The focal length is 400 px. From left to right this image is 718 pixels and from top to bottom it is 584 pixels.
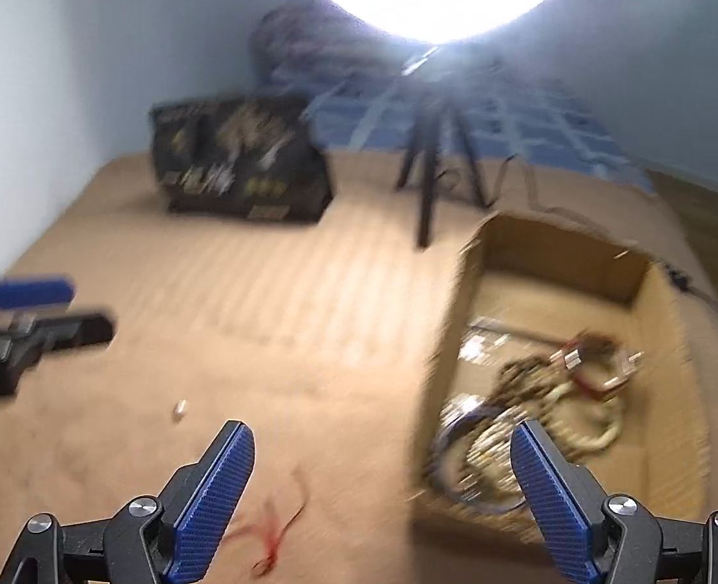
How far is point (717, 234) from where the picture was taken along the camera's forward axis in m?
1.032

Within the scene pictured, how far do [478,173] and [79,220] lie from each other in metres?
0.593

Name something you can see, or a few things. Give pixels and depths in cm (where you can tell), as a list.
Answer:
- jewelry [547, 398]: 25.8 cm
- red cord [274, 529]

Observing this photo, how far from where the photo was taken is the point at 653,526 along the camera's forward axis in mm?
54

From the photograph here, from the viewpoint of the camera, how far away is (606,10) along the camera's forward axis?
1037 millimetres

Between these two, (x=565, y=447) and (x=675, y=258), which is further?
(x=675, y=258)

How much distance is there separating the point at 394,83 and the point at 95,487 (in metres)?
1.119

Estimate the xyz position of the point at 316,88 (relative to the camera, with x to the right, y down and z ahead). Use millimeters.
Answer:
(-123, -562, 994)

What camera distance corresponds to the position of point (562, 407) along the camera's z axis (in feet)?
0.832

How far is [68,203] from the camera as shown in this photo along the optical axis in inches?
22.52

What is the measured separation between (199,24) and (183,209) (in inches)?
26.03

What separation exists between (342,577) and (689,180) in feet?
6.824

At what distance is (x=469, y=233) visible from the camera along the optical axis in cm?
43.2

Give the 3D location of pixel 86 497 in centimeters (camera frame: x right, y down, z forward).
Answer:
(-20.9, 14.8, 21.9)

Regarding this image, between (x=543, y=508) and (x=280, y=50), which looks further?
(x=280, y=50)

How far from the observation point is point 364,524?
8.29 inches

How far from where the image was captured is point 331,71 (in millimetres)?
1064

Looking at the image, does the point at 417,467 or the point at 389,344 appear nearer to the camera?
the point at 417,467
